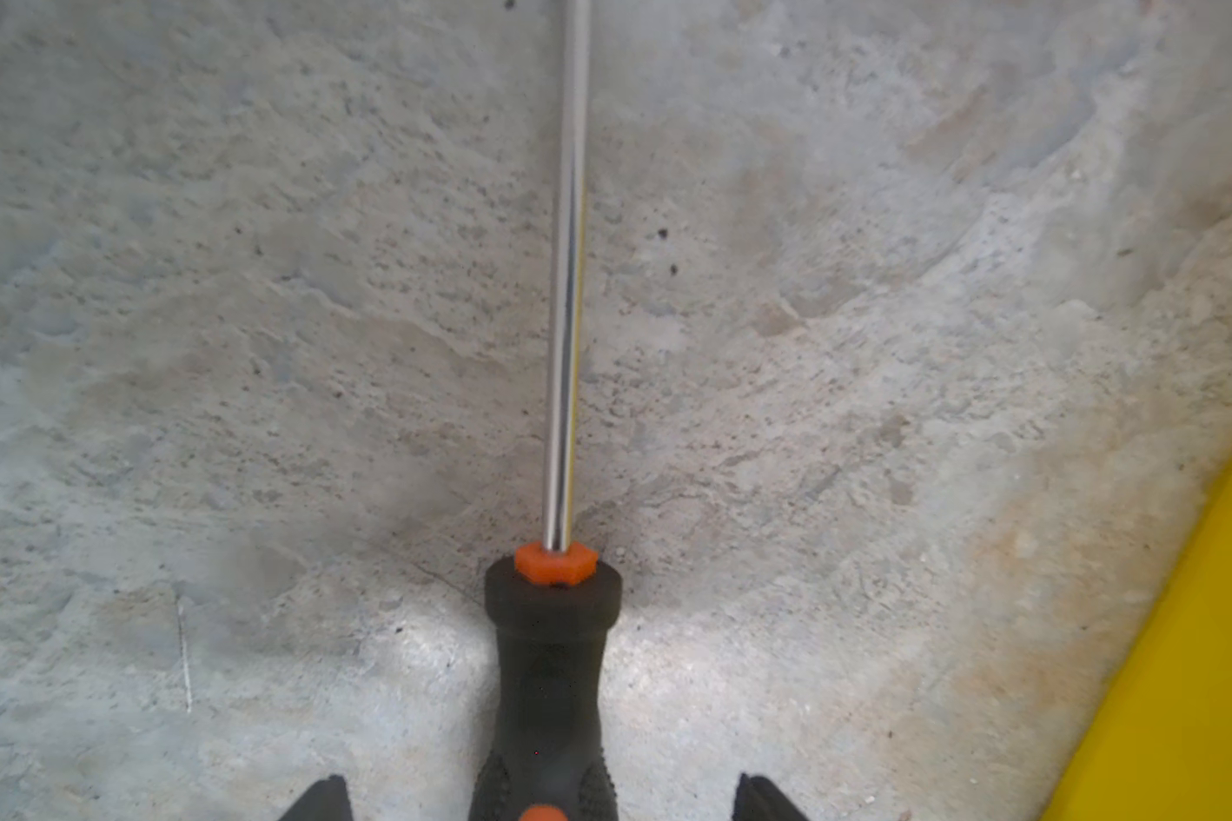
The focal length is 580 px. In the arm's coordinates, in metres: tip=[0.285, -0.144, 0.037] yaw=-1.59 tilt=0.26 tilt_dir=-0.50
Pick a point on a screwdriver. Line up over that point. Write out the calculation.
Screwdriver: pixel (544, 801)
Where the gripper would land: (540, 739)
Gap right in the image: about 0.001 m
Gap up in the image: about -0.011 m
Image right, in the arm's axes = (cos(yaw), sin(yaw)) = (cos(-1.59), sin(-1.59)) = (-0.019, -1.000)
Image up, in the arm's axes = (-sin(yaw), cos(yaw)) = (1.000, -0.019)
Move = gap right * image right + gap up * image up = 0.001 * (-0.019, -1.000) + (-0.011) * (1.000, -0.019) = (-0.011, -0.001) m
Target = tip + move = (0.285, -0.144) + (-0.011, -0.001) = (0.274, -0.145) m
Distance to move = sqrt((-0.011)^2 + (-0.001)^2) = 0.011 m
Lined up before moving (within 0.02 m)? 0.011 < 0.02, so yes
